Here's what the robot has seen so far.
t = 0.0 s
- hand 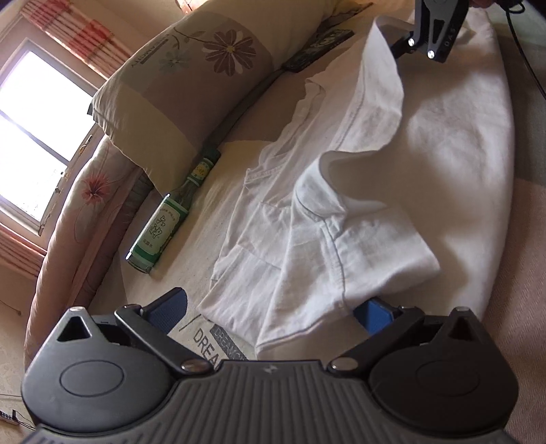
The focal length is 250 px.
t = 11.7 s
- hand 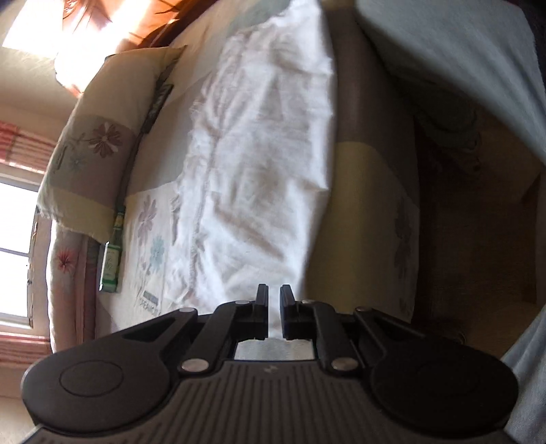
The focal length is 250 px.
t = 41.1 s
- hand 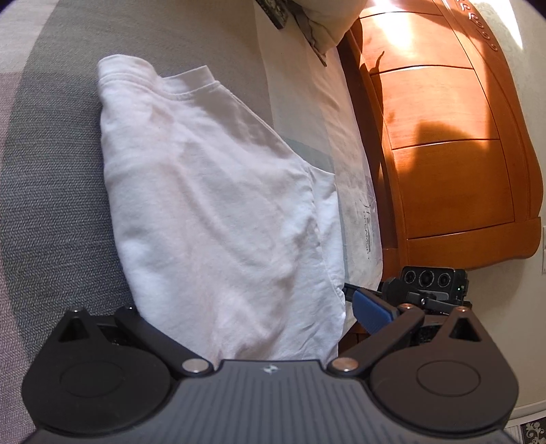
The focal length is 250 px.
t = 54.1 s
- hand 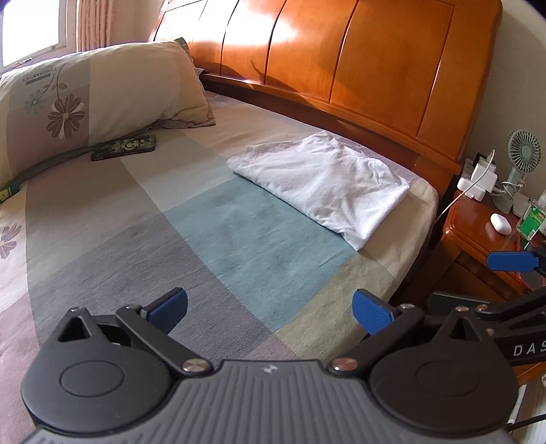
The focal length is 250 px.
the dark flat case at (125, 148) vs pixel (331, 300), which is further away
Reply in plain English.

It would be the dark flat case at (125, 148).

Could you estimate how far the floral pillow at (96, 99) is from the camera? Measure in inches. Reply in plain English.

Maybe 17.3 inches.

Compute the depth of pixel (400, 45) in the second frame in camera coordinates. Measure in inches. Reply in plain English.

I'd estimate 8.2 inches.

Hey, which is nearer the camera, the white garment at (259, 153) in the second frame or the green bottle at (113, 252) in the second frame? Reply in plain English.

The nearer one is the white garment.

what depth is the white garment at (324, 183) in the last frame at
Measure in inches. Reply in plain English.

I'd say 16.0 inches.

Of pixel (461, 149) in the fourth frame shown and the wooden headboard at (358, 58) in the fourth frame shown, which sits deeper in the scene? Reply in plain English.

That's the wooden headboard at (358, 58) in the fourth frame shown.

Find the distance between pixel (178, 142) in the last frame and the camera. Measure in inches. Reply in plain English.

Roughly 21.3 inches from the viewpoint.

